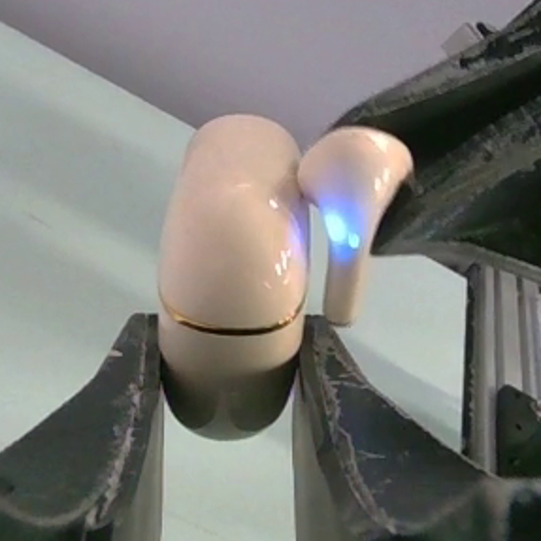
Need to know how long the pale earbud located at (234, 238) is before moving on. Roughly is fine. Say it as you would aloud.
fifty millimetres
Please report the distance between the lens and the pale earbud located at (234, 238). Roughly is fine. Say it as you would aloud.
one hundred fifteen millimetres
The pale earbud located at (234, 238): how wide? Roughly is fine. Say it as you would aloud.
twenty-one millimetres
